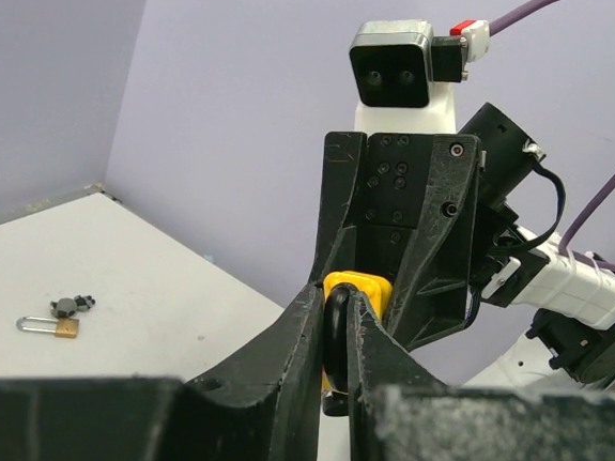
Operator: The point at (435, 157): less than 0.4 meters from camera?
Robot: yes
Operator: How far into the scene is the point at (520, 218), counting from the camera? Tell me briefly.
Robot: Roughly 0.748 meters from the viewpoint.
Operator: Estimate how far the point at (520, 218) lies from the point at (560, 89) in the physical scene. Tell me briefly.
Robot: I'd say 0.212 meters.
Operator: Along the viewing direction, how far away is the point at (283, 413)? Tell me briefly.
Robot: About 0.062 meters from the camera.
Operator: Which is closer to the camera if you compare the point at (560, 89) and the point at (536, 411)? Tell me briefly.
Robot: The point at (536, 411) is the nearer one.
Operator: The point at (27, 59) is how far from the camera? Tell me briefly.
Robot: Roughly 0.737 meters from the viewpoint.
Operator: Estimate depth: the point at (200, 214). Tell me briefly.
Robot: 0.985 meters, roughly.
